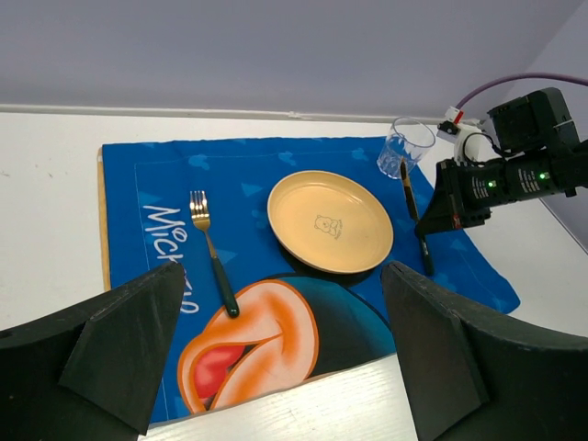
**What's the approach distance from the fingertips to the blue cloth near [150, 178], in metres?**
0.306

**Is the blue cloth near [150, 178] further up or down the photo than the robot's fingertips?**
up

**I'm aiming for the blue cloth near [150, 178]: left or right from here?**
left

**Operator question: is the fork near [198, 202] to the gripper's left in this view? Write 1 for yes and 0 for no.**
1

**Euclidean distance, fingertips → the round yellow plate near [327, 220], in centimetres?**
42.2

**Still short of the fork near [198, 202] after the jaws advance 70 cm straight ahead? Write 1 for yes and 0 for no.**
0

